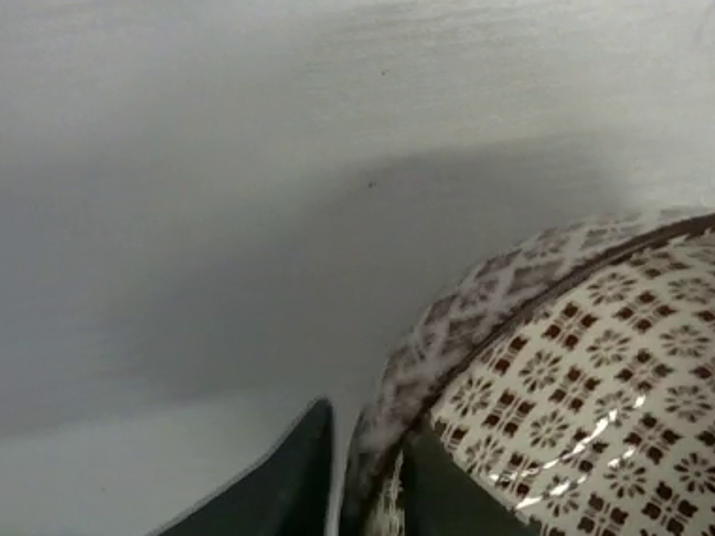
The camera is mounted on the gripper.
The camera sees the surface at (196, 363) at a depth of 0.16 m.
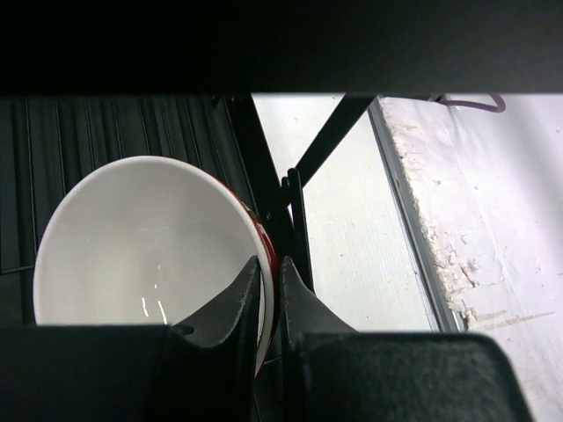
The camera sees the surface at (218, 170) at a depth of 0.29 m.
